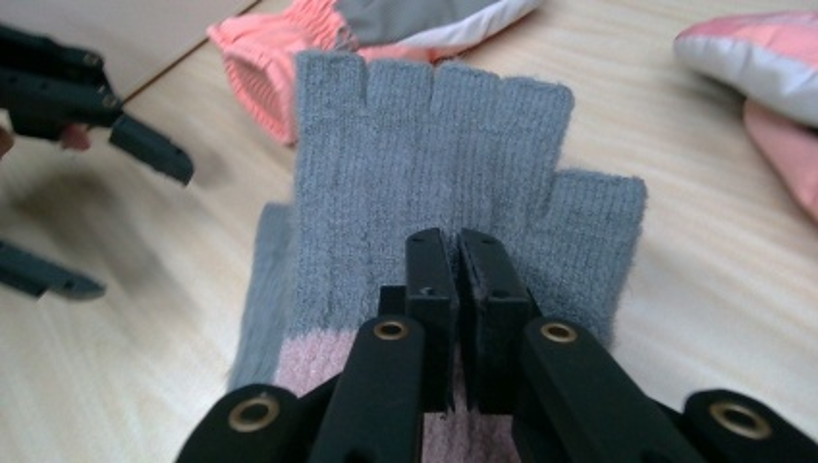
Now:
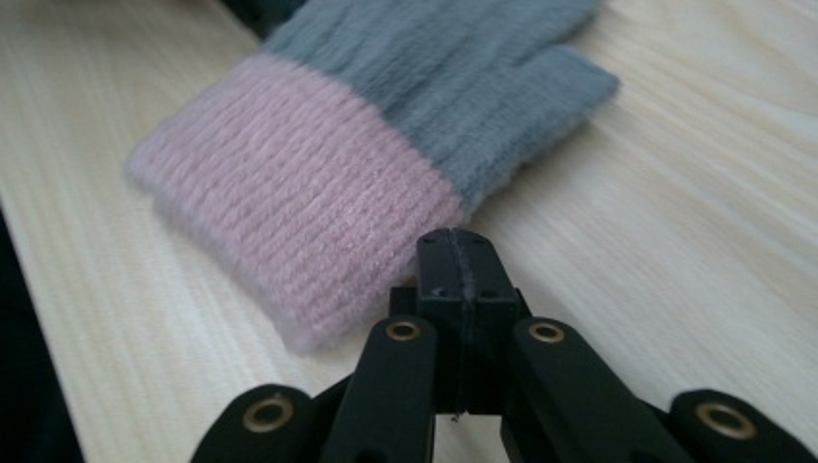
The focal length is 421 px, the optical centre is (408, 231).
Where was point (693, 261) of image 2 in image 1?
hidden
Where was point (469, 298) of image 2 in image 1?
on the gripper
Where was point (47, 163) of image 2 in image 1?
[23, 440]
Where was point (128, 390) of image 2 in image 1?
out of view
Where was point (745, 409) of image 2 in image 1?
on the gripper
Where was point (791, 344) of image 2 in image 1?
out of view
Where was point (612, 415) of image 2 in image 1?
on the gripper
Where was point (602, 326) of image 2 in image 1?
out of view
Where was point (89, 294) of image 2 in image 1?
out of view
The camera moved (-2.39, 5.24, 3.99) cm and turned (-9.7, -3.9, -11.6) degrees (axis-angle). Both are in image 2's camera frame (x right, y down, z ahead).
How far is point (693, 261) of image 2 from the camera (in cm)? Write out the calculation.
Same point in image 1: hidden, so can't triangulate
Depth ≈ 11.8 cm
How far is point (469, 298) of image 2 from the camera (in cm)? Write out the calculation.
Same point in image 1: it moves with the camera, so can't triangulate
Depth ≈ 7.3 cm
